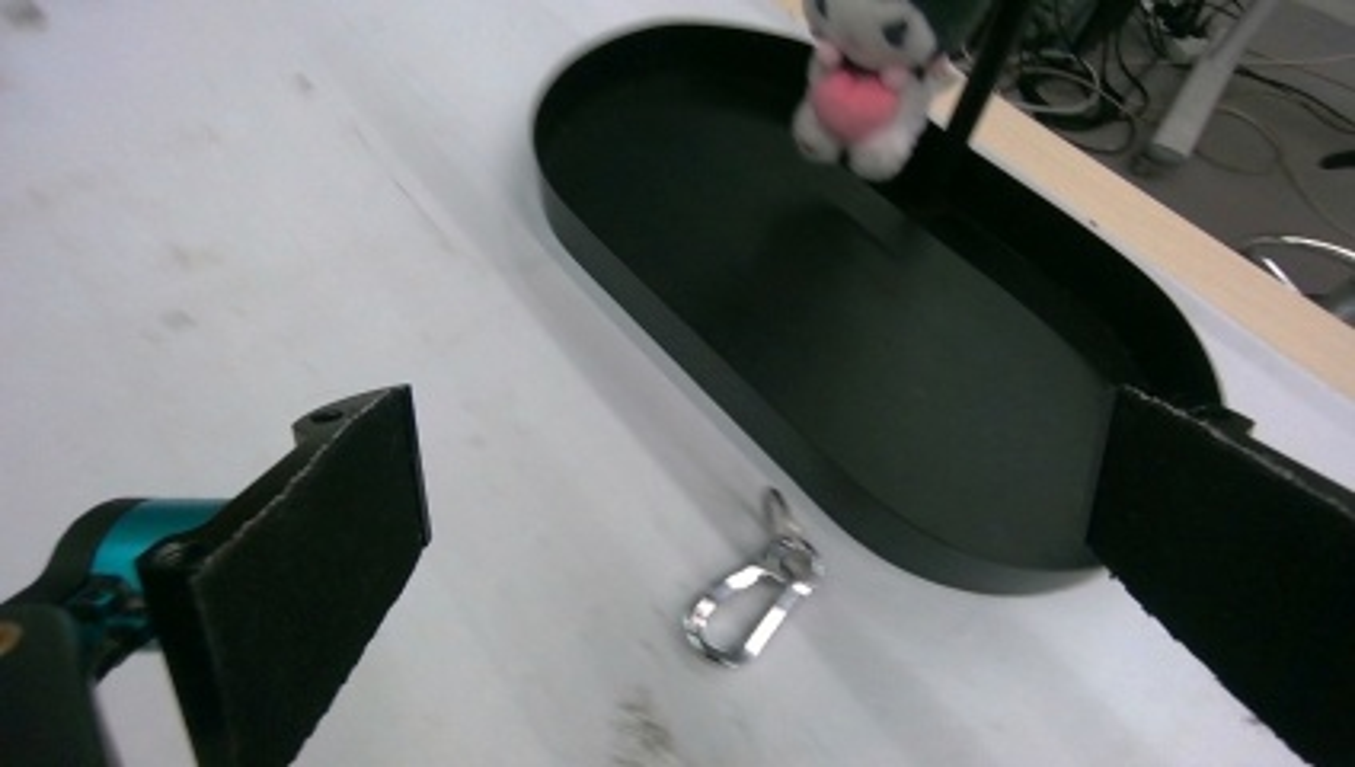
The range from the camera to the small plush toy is 23 cm.
